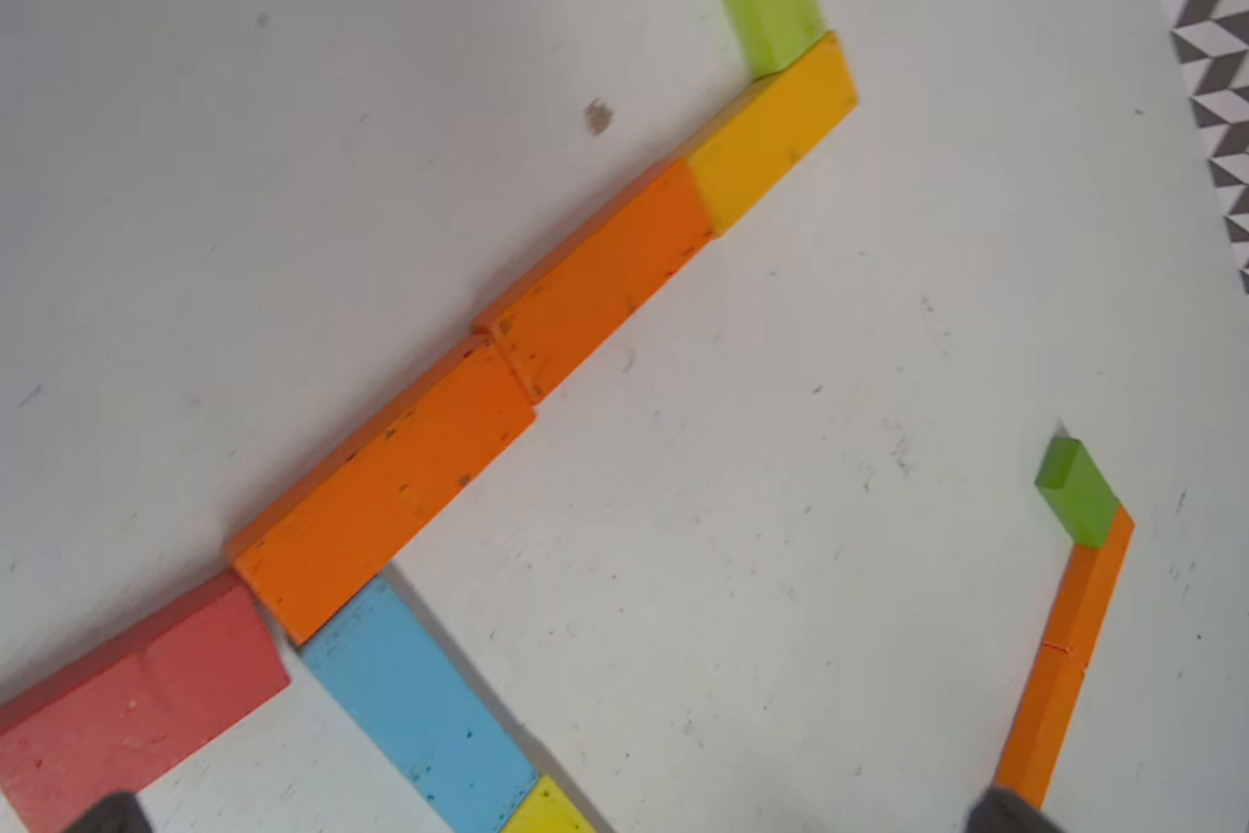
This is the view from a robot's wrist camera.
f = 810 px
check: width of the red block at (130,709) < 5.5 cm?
yes
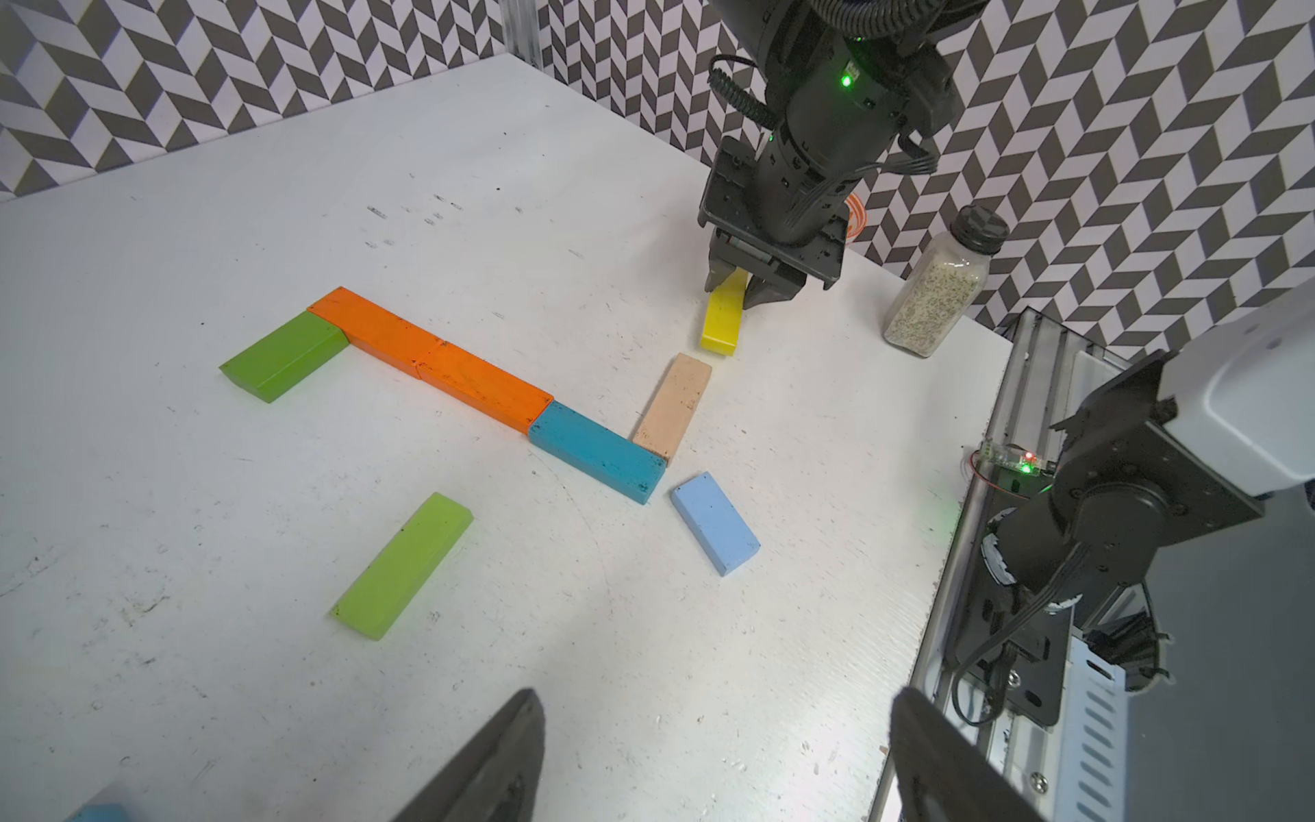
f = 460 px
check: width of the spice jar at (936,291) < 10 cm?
yes
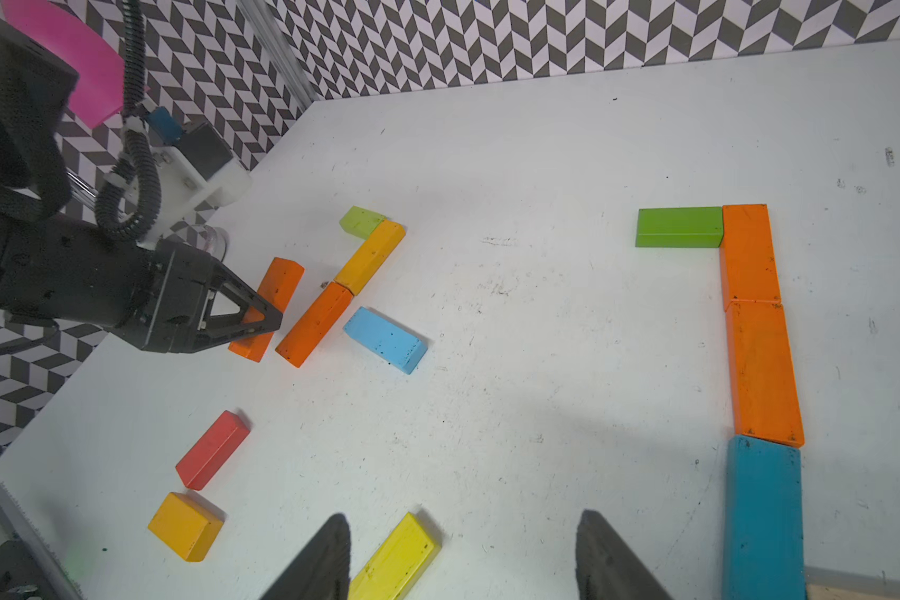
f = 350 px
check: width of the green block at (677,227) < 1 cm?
no
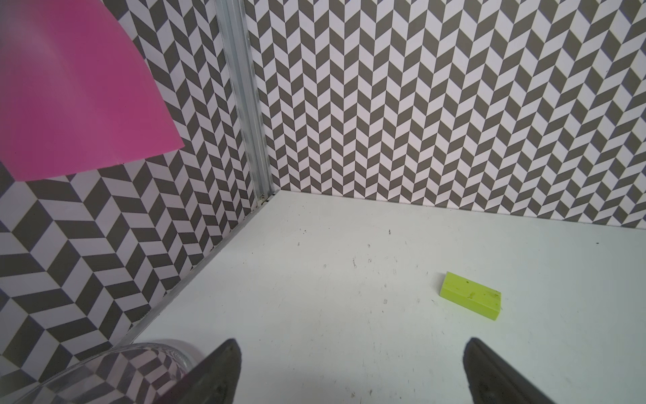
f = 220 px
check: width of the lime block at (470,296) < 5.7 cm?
yes
